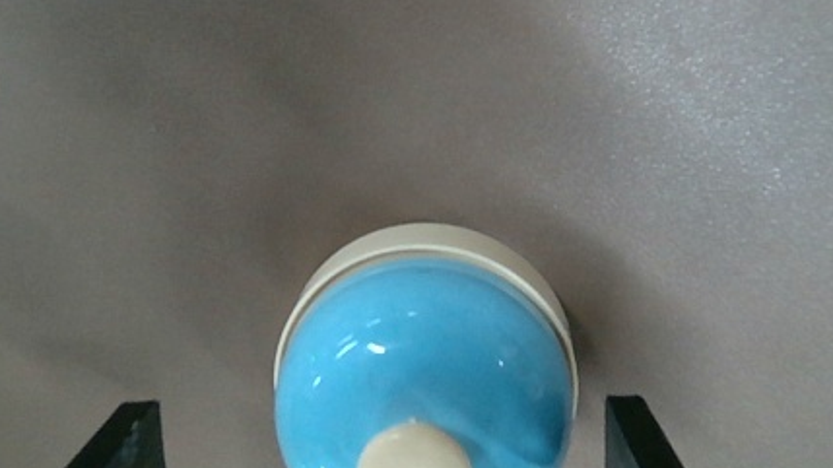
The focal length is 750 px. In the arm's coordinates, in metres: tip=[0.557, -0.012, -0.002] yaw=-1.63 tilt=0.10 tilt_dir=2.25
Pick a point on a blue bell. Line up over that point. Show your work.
Blue bell: at (426, 424)
Spot straight below the gripper: (384, 412)
Gap right in the image: about 0.012 m
Gap up in the image: about 0.019 m
Image right, in the arm's axes = (cos(yaw), sin(yaw)) = (cos(-1.63), sin(-1.63)) = (-0.059, -0.998)
Image up, in the arm's axes = (-sin(yaw), cos(yaw)) = (0.998, -0.059)
Move = gap right * image right + gap up * image up = 0.012 * (-0.059, -0.998) + 0.019 * (0.998, -0.059) = (0.018, -0.013) m
New position = tip + move = (0.557, -0.012) + (0.018, -0.013) = (0.575, -0.025) m
Length of the move = sqrt(0.018^2 + (-0.013)^2) = 0.022 m
Lined up to begin with (within 0.02 m)? 0.022 >= 0.02, so no
